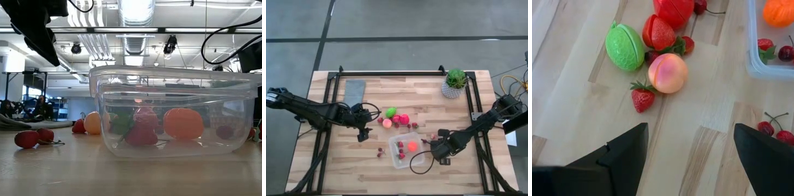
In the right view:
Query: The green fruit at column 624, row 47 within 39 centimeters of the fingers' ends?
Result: Yes
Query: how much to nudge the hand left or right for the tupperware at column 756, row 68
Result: Right: 8.5 centimeters
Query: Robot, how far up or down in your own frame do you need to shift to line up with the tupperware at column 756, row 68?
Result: Up: 1.9 centimeters
